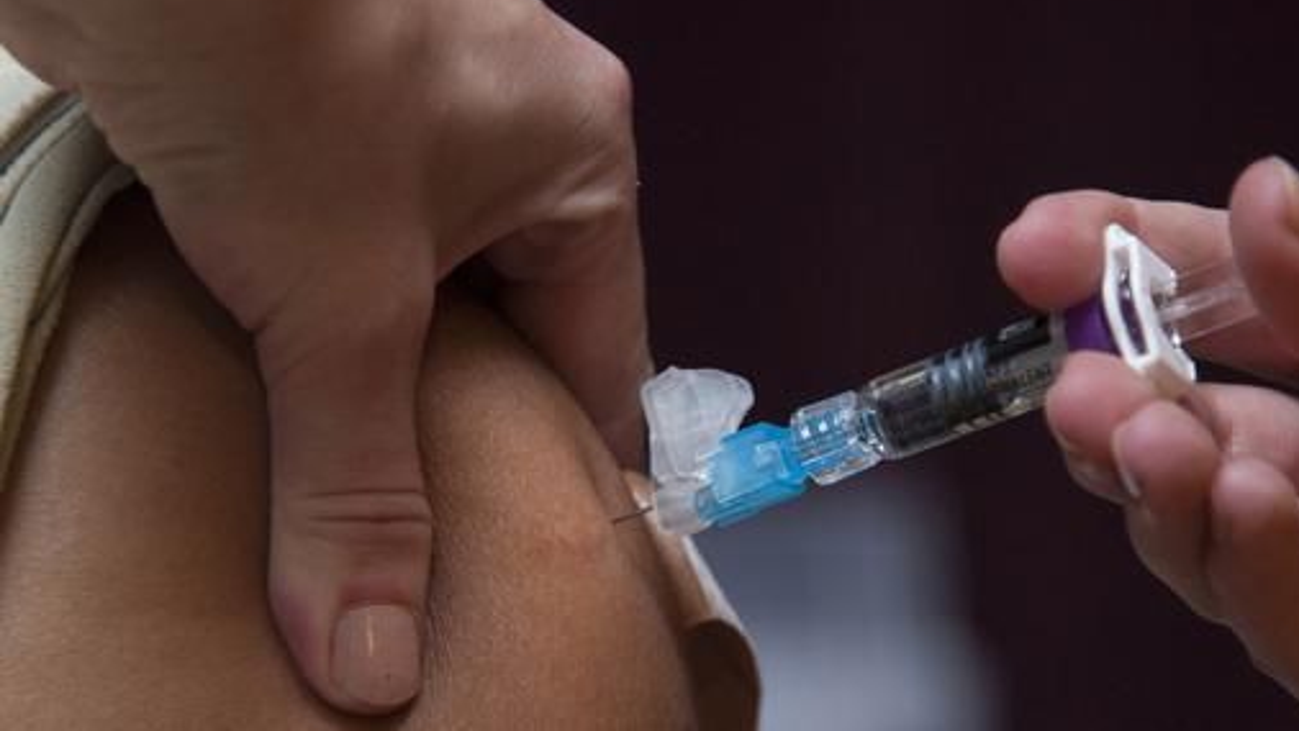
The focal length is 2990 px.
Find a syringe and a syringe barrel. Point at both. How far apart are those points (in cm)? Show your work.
Syringe: pixel (922, 391), depth ≈ 40.9 cm
Syringe barrel: pixel (966, 386), depth ≈ 40.5 cm
Offset across the image ≈ 0.6 cm
Depth offset = 40.9 − 40.5 = 0.4 cm
Straight-line distance = √(offset across the image² + depth offset²) = √(0.6² + 0.4²) = 0.7 cm
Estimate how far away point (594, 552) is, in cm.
40.5
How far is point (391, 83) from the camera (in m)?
0.378
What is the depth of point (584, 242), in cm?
43.5
